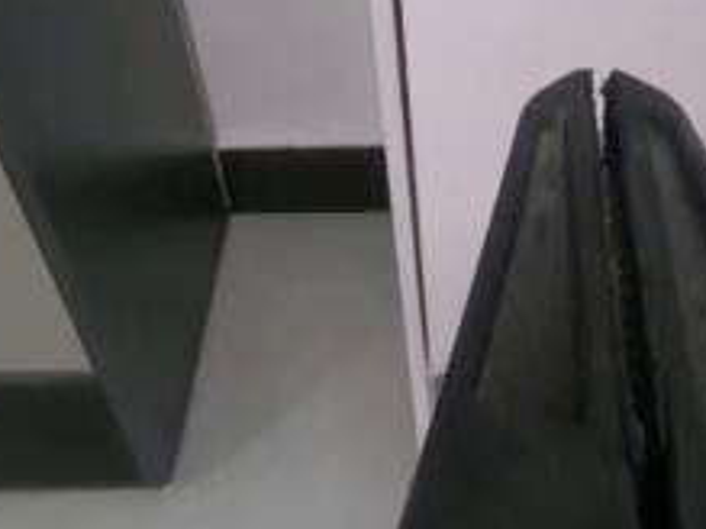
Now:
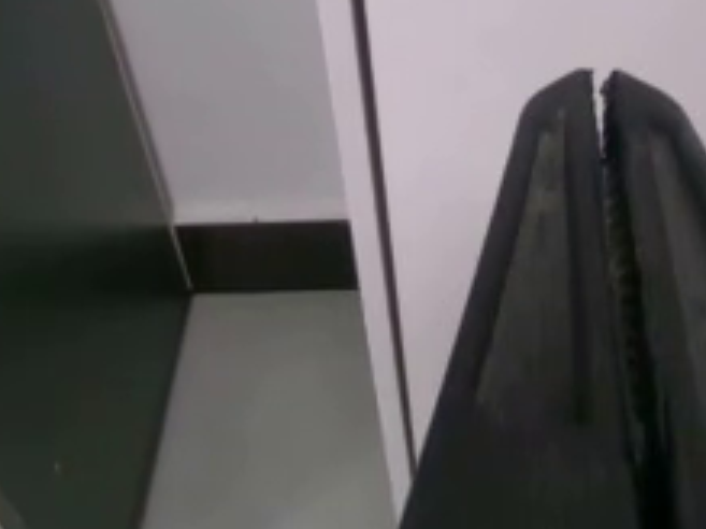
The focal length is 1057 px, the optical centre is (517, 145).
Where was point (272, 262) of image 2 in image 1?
[304, 186]
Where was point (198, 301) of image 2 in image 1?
[235, 220]
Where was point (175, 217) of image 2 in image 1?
[218, 142]
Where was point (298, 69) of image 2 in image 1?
[326, 13]
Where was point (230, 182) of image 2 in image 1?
[271, 110]
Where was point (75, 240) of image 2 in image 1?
[144, 144]
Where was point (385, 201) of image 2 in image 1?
[405, 69]
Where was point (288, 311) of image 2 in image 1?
[314, 231]
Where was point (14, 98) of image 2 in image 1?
[103, 18]
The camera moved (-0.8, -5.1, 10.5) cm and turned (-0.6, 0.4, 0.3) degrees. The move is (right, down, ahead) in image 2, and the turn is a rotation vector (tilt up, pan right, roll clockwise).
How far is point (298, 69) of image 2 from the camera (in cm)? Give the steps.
In image 1: (326, 13)
Lens distortion: small
Without the rotation = (326, 13) rotated by (0.6, -0.4, -0.3) degrees = (317, 3)
Shift in y = 3 - 69 = -66 px
Pixels from centre = 3 - 145 = -142 px
Depth = (focal length * move down - pixels from centre * move ahead) / shift = (1057 * (-5.1) - (-142) * 10.5) / (-66) = (-5390.7 - (-1491)) / (-66) = -3899.7 / (-66) = 59.1 cm
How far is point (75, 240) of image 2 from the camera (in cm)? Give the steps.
In image 1: (144, 144)
Lens distortion: small
Without the rotation = (144, 144) rotated by (0.6, -0.4, -0.3) degrees = (136, 135)
Shift in y = 135 - 240 = -105 px
Pixels from centre = 135 - 145 = -10 px
Depth = (focal length * move down - pixels from centre * move ahead) / shift = (1057 * (-5.1) - (-10) * 10.5) / (-105) = (-5390.7 - (-105)) / (-105) = -5285.7 / (-105) = 50.3 cm
